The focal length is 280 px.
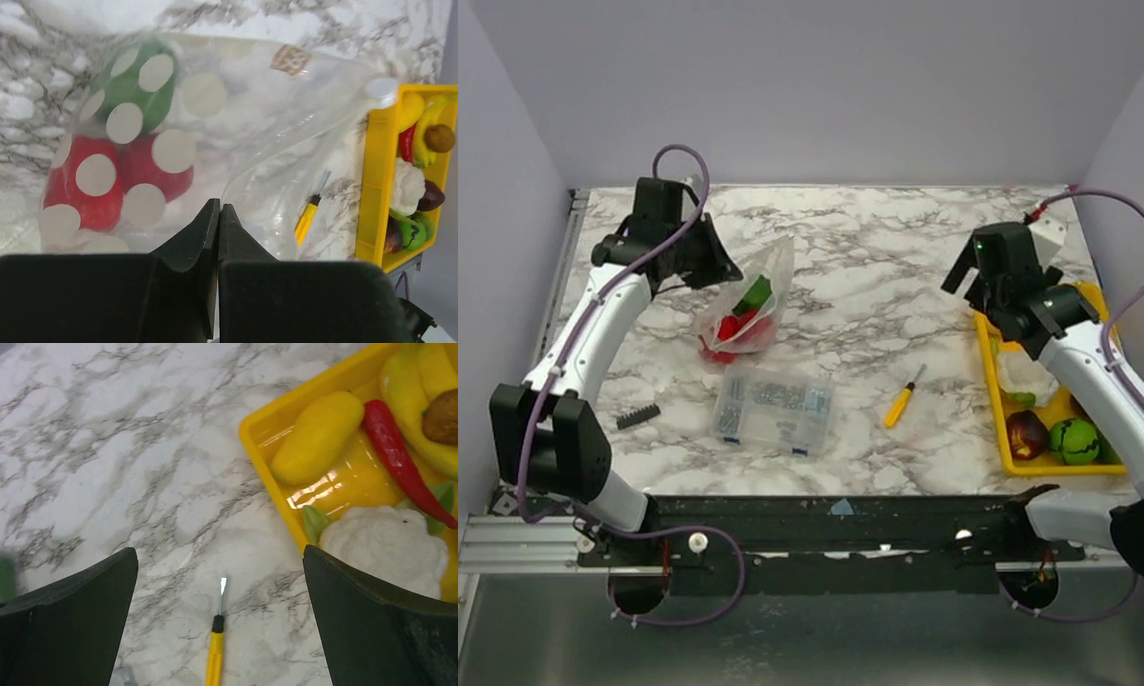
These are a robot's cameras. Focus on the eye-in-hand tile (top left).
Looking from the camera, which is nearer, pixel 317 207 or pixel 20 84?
pixel 20 84

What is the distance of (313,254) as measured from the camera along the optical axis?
1.721ft

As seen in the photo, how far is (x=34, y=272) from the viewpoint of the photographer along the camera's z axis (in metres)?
0.032

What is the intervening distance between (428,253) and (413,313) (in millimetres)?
323

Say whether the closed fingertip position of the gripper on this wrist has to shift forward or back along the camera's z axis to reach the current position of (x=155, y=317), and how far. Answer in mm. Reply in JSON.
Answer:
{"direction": "back", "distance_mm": 111}

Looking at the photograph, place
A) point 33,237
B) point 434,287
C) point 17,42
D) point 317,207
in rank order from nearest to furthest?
point 17,42, point 33,237, point 317,207, point 434,287

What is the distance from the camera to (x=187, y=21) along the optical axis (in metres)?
0.313

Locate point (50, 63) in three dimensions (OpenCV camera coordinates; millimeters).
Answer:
(-166, -103, 254)

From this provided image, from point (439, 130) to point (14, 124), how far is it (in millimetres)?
700

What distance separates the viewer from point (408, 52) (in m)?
0.564

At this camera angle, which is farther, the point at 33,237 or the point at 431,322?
the point at 431,322

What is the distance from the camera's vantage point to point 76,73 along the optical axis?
26.7cm

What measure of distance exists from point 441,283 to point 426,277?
37 mm

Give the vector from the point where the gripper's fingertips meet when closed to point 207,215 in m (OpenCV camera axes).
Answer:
(-0.003, -0.002, -0.031)

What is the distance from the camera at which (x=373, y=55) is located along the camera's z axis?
50.2cm

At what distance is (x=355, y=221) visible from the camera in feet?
1.907

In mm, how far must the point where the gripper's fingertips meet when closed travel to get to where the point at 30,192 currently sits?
220

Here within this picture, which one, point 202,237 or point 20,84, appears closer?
point 202,237

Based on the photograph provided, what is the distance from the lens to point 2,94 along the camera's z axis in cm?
24.1

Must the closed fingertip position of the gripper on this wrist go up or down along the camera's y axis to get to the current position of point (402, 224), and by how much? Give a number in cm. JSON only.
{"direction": "down", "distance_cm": 8.3}

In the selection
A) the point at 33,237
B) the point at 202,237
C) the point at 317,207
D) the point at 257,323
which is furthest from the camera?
the point at 317,207

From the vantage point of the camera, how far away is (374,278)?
3.3 cm

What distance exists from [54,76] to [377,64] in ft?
1.703

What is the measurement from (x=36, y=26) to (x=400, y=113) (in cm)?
54.1

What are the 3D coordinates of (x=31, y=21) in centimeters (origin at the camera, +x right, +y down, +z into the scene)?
(-17.4, -13.4, 24.2)

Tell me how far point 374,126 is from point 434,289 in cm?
56.3

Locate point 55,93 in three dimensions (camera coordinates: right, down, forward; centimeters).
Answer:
(-16.6, -7.6, 26.1)
